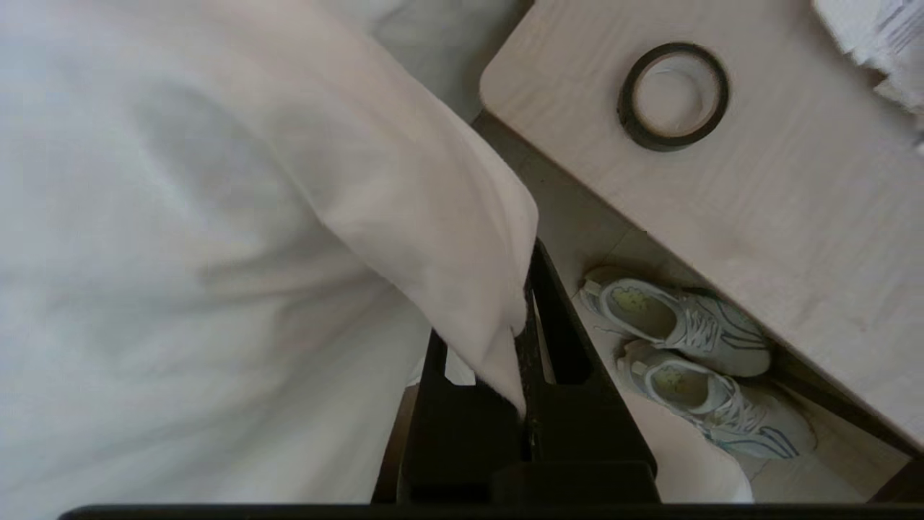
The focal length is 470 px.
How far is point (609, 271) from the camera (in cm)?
84.9
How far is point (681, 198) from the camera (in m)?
0.302
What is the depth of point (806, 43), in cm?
29.4
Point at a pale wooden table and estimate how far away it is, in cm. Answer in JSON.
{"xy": [757, 217], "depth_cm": 30.0}
